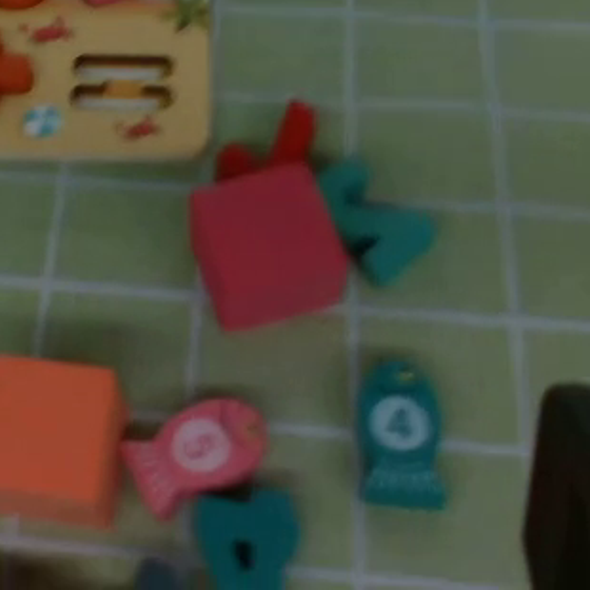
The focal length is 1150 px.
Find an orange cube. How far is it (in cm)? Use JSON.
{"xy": [42, 461], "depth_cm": 30.1}
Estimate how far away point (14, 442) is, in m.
0.304
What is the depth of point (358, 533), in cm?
32.2
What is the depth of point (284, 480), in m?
0.331
